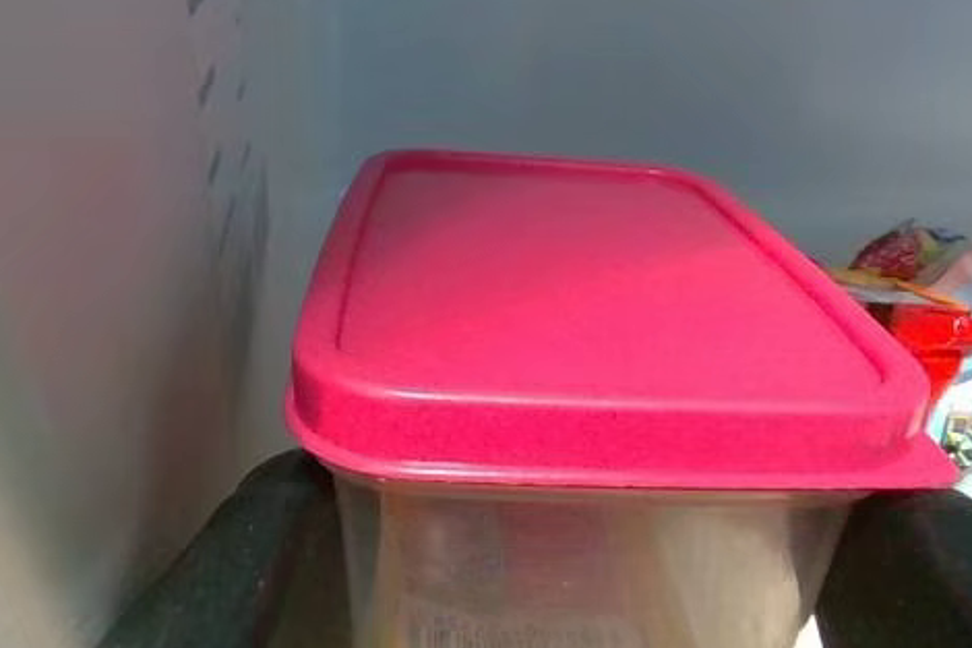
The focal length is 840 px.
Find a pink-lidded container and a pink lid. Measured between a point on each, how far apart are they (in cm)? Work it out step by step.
Pink-lidded container: at (602, 419), depth: about 7.6 cm
Pink lid: at (532, 321), depth: about 9.2 cm
Gap in the image plane: about 1.2 cm
Depth gap = 9.2 - 7.6 = 1.6 cm
Total distance = sqrt(gap in the image plane^2 + depth gap^2) = sqrt(1.2^2 + 1.6^2) = 2.0 cm
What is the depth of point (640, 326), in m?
0.094
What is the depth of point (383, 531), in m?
0.084
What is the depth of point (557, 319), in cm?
9.3
